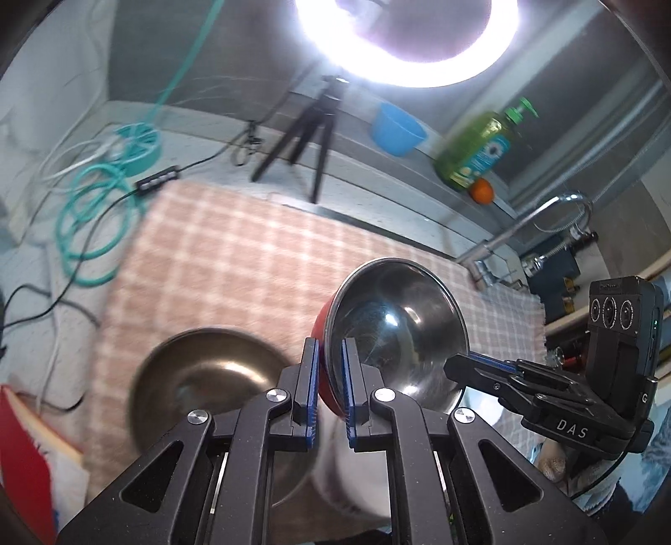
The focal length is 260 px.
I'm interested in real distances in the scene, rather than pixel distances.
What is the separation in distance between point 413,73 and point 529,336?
0.666m

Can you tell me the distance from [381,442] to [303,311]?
0.222m

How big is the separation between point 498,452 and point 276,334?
234mm

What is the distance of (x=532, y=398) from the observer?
0.310 ft

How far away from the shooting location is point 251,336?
18.1 cm

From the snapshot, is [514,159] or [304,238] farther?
[514,159]

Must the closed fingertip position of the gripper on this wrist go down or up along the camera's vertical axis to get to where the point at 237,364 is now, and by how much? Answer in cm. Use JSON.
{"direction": "down", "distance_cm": 3.3}

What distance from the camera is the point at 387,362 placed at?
16.9 cm

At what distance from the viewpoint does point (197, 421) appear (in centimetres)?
6.2

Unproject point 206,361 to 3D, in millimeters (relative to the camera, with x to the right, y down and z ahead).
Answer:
(-96, 64, 175)

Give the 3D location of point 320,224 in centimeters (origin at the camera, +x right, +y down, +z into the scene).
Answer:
(-1.5, -7.7, 35.9)

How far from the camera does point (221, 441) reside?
62 mm

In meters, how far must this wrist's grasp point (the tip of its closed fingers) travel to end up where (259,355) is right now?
0.081

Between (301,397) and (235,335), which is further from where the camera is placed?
(235,335)

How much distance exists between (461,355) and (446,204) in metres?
0.483

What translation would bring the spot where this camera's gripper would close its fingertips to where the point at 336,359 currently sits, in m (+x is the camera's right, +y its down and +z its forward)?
(0.003, 0.008, 0.003)

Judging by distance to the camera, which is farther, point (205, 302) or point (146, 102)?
point (146, 102)

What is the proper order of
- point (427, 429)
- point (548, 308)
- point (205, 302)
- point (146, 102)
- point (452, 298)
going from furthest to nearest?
point (548, 308) > point (146, 102) > point (205, 302) > point (452, 298) > point (427, 429)

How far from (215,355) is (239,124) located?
0.381 meters

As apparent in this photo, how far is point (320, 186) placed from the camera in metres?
0.388

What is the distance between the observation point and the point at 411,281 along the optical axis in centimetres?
16.6

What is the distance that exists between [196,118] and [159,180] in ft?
0.527

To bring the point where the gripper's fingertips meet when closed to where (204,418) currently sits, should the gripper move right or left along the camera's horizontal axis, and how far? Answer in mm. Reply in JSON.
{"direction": "left", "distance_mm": 39}

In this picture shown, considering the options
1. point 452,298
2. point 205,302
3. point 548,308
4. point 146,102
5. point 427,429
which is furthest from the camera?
point 548,308

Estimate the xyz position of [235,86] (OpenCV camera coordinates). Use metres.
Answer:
(-0.152, -0.308, 0.307)

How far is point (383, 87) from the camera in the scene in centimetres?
41.9

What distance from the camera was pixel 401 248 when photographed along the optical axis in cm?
41.7
